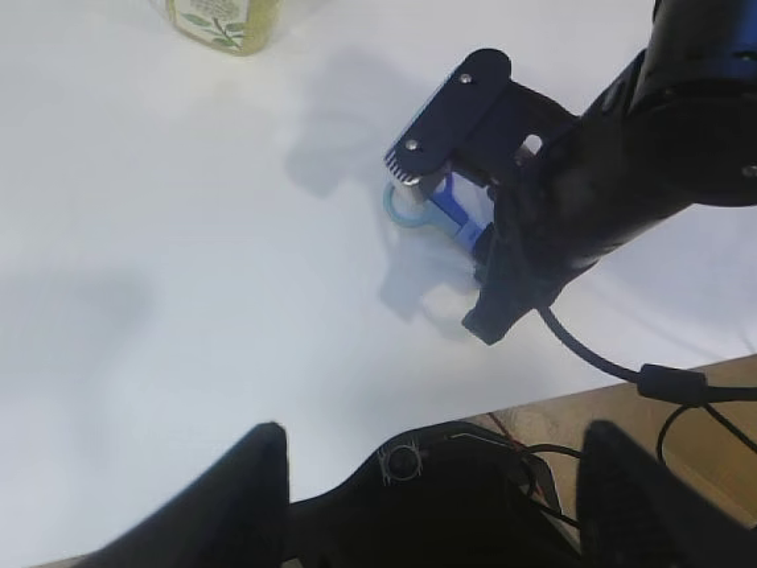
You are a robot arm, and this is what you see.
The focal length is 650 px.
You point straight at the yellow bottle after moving 4.3 inches to the left and 3.2 inches up.
